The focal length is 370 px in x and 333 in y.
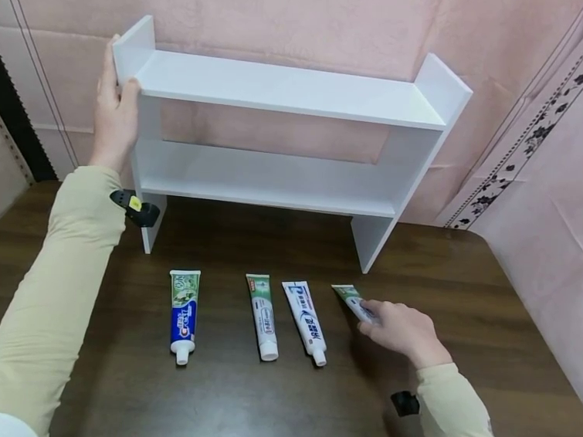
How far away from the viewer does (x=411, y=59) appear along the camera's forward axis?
56.5 cm

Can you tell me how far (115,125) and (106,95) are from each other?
0.041 m

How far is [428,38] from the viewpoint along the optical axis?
1.794ft

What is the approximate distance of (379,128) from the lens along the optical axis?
658 millimetres

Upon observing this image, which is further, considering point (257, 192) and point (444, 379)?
point (257, 192)

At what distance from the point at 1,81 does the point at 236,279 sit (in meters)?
0.543

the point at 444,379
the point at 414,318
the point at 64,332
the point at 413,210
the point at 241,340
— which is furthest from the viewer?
the point at 413,210

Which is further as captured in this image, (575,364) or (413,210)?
(413,210)

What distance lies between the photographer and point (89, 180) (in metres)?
0.362

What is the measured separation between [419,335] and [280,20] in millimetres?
512

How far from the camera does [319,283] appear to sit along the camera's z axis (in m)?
0.677

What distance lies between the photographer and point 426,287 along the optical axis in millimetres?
723

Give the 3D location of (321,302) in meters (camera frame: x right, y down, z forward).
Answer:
(0.050, 0.159, 0.637)

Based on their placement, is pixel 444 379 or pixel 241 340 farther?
pixel 241 340

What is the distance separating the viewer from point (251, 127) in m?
0.660

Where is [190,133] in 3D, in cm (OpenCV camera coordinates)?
(-18.9, -17.7, 67.0)

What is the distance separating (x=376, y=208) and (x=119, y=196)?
1.296 ft

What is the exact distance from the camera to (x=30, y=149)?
2.270ft

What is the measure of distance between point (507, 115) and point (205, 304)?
60.6 centimetres

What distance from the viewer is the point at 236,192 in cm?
57.5

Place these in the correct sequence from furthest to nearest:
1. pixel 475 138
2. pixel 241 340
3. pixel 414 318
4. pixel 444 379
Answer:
1. pixel 475 138
2. pixel 241 340
3. pixel 414 318
4. pixel 444 379

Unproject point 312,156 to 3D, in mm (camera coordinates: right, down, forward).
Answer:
(39, -132, 701)

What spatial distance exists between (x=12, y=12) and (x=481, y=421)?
836 mm
